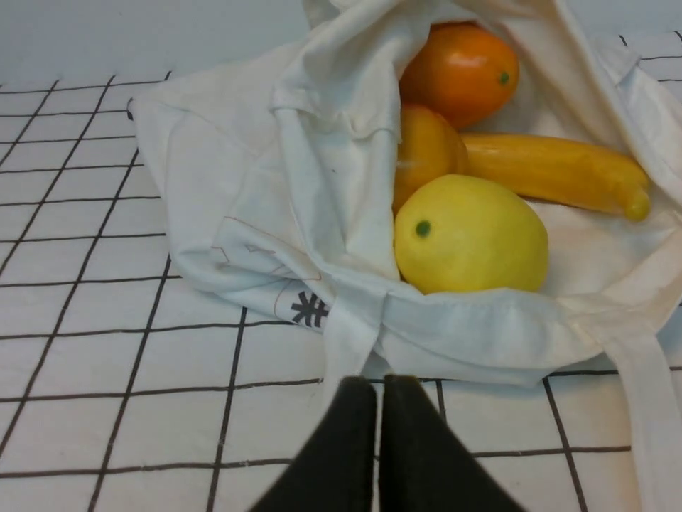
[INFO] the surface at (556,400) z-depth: 27.9 cm.
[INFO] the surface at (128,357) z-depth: 31.9 cm.
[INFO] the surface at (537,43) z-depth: 33.4 cm.
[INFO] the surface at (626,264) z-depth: 32.8 cm.
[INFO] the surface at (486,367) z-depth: 27.1 cm.
